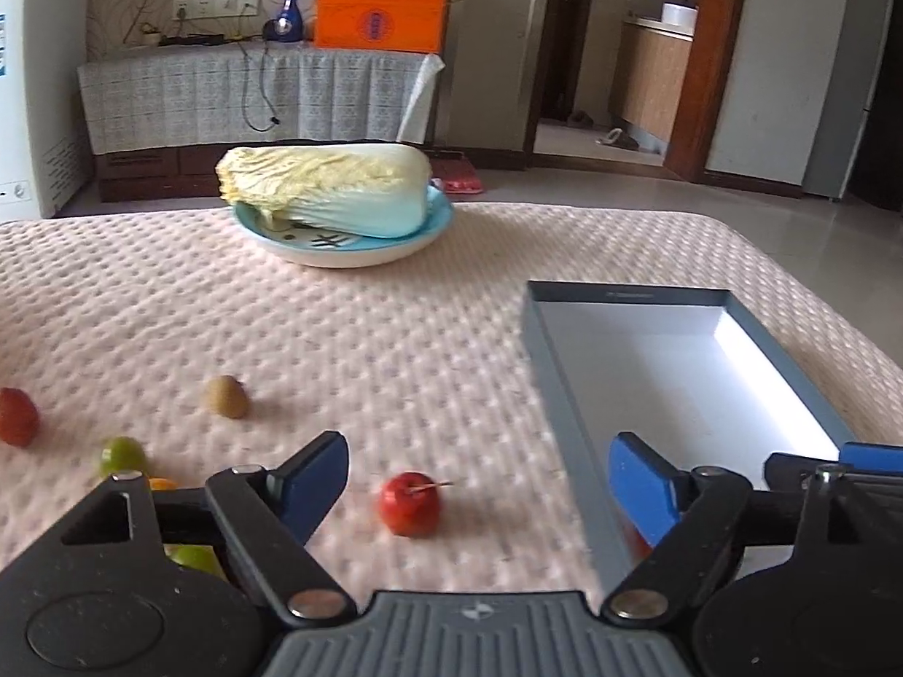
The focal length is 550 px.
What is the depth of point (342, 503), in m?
0.247
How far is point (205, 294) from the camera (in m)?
0.379
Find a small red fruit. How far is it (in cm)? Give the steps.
Position in the image: (410, 503)
Edges: (378, 496), (440, 512)
Apparent size = sqrt((440 - 378)^2 + (512 - 496)^2) = 64 px
True size: about 2.8 cm
Depth = focal length * true size / apparent size = 550 * 2.8 / 64 = 24.1 cm
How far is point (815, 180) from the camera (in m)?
2.843
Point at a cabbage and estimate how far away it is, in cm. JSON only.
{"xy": [336, 201], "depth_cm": 44.1}
